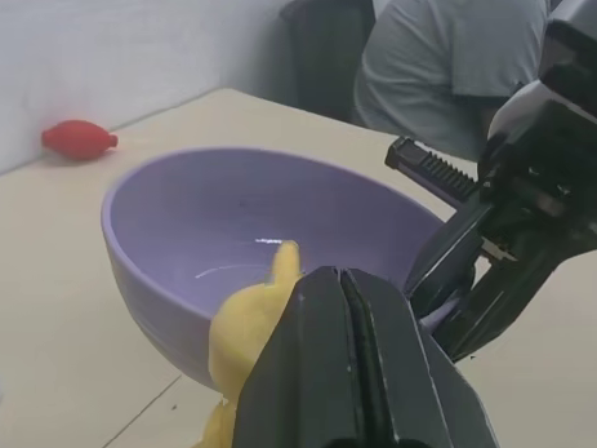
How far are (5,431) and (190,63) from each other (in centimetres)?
59.7

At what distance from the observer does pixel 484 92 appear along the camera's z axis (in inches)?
35.90

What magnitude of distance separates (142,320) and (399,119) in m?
0.901

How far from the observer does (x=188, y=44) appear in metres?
0.765

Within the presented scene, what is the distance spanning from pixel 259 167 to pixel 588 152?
142mm

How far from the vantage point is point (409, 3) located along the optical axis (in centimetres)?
95.5

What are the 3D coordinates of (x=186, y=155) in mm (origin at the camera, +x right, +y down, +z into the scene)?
(-50, -30, 229)

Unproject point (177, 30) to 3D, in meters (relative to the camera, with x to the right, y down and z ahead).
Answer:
(-0.172, -0.274, 0.739)

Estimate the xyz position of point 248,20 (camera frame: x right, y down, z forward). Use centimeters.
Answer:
(-8.2, -33.1, 84.6)

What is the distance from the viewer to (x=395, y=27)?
0.967 meters

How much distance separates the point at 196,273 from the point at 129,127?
1.808 ft

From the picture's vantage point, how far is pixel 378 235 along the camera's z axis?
0.239 m

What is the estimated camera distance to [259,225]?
241mm

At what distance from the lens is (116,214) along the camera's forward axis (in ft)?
0.615

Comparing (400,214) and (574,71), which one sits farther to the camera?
(400,214)

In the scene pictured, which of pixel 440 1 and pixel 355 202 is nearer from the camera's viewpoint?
pixel 355 202

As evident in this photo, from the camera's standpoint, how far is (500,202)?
0.542ft

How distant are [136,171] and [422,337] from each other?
164 mm

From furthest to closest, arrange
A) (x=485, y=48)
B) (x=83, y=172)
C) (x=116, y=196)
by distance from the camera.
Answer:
(x=485, y=48) → (x=83, y=172) → (x=116, y=196)

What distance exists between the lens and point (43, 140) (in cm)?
60.6

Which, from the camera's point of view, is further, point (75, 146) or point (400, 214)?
point (75, 146)

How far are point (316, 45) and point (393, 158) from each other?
0.798m

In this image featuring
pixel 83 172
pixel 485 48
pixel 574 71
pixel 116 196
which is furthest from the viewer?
pixel 485 48
